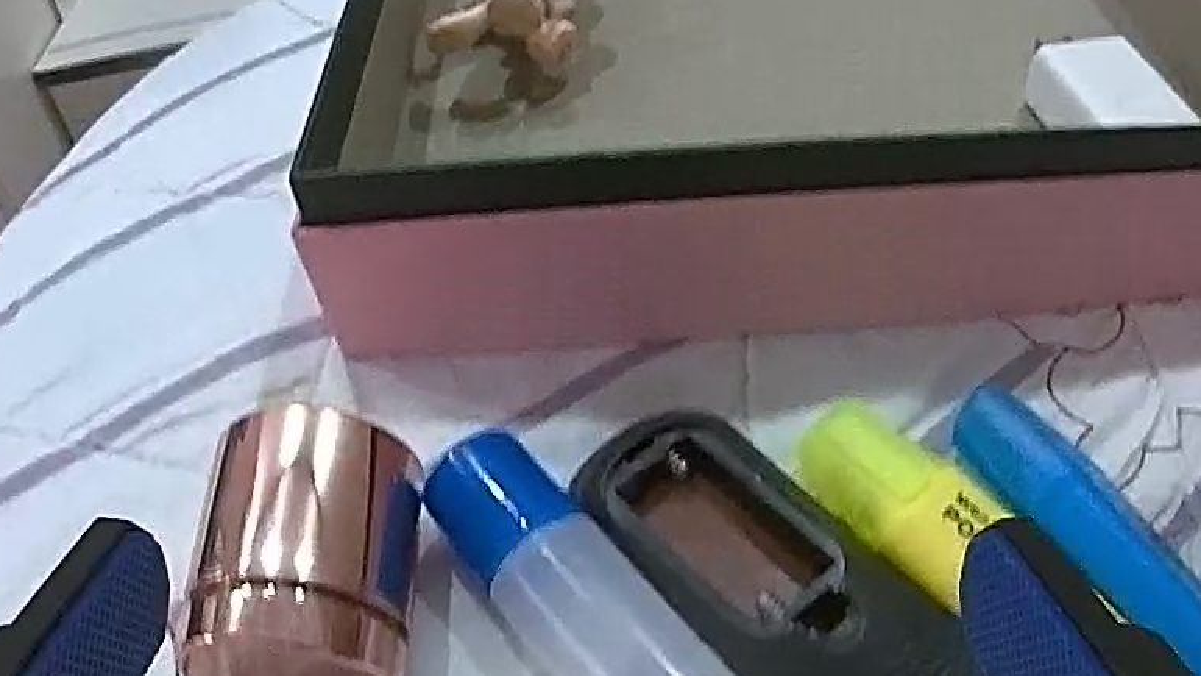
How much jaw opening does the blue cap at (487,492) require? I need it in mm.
24
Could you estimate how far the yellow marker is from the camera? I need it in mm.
184
